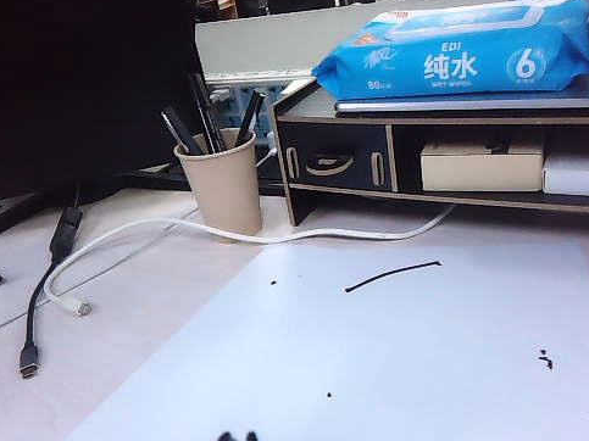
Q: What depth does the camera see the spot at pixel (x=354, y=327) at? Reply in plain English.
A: The range from the camera to the spot at pixel (x=354, y=327) is 15.1 inches.
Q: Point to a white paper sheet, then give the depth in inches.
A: (x=410, y=385), 12.9 inches
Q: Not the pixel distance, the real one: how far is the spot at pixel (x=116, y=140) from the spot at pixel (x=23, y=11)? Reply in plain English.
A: The 3D distance between the spot at pixel (x=116, y=140) and the spot at pixel (x=23, y=11) comes to 5.7 inches.
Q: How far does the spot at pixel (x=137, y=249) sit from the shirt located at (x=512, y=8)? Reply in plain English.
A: No shirt in view, so I can't say.
